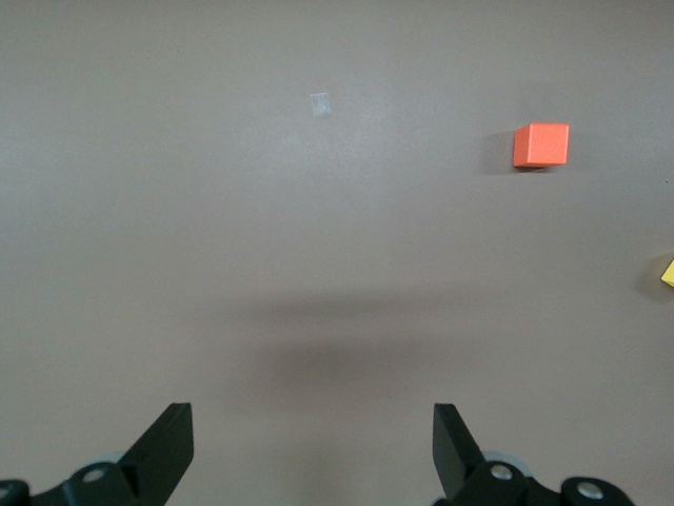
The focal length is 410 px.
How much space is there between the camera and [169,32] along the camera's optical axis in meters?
0.544

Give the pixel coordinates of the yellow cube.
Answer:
(668, 274)

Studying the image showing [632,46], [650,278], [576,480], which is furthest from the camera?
[650,278]

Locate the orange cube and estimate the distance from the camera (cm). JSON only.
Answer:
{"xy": [541, 146], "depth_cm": 51.4}

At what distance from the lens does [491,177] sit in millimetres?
562

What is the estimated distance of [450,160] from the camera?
56.0cm

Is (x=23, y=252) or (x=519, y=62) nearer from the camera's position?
(x=519, y=62)

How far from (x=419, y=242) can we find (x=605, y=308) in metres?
0.285

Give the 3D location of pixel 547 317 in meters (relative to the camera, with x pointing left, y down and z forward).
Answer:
(-0.298, 0.087, 0.585)

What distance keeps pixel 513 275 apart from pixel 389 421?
28.1 cm

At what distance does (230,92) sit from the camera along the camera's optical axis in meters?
0.553

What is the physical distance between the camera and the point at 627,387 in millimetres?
597

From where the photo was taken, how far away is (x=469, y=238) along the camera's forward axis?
573mm

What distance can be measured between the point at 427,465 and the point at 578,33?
2.116 ft

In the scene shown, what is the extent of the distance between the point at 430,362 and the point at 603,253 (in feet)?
0.951

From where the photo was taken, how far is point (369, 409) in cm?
60.7

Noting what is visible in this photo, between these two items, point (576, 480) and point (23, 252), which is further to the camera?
point (23, 252)

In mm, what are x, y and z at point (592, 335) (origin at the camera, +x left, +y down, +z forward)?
(-366, 113, 588)

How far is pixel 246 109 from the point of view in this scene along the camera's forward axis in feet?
1.821
